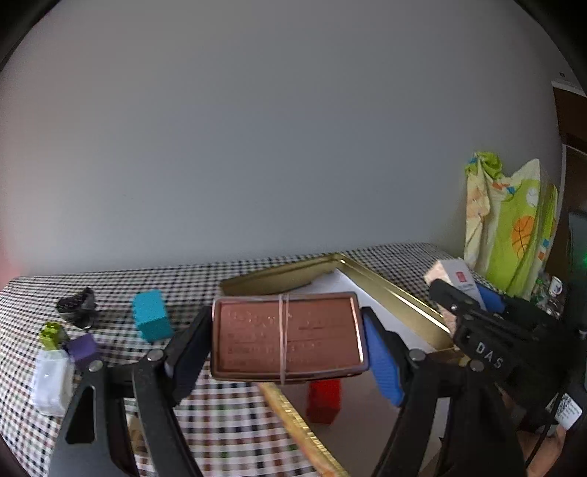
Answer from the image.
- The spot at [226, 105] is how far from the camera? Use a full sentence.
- The spot at [226, 105] sits 317 mm from the camera.
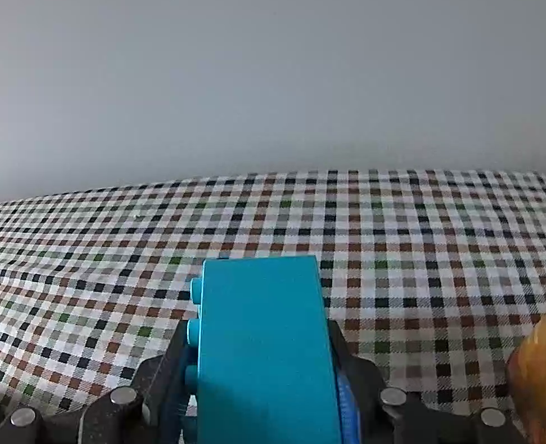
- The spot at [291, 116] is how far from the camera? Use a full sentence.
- The spot at [291, 116] sits 343 mm from the camera.
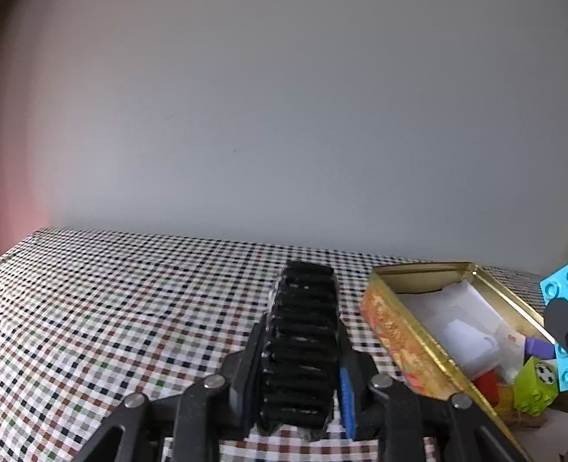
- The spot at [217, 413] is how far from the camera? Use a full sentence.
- The spot at [217, 413] sits 59 mm from the camera.
